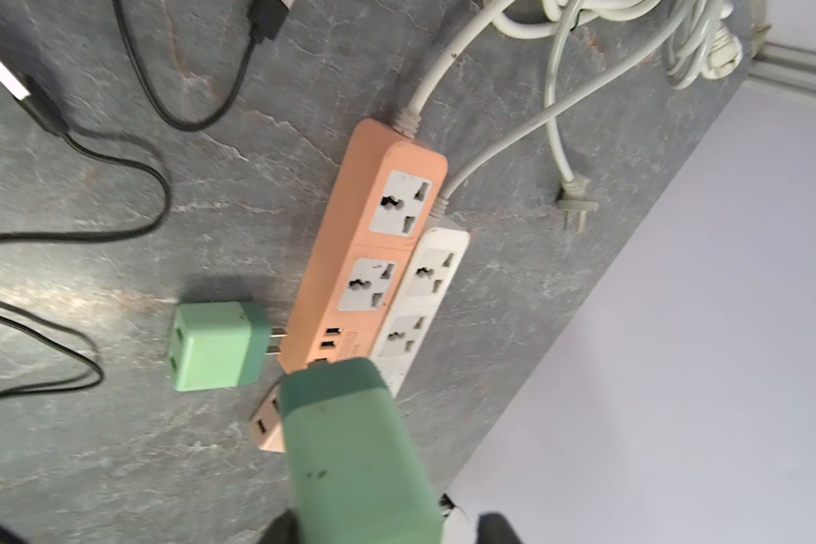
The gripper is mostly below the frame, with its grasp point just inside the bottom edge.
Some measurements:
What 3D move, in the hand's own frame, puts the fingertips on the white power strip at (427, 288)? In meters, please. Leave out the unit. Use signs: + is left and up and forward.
[-0.034, -0.044, 0.206]
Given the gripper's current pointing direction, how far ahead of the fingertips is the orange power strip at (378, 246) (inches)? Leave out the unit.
6.7
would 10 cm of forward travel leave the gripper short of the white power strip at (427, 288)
Yes.
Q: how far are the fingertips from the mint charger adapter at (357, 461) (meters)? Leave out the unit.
0.027
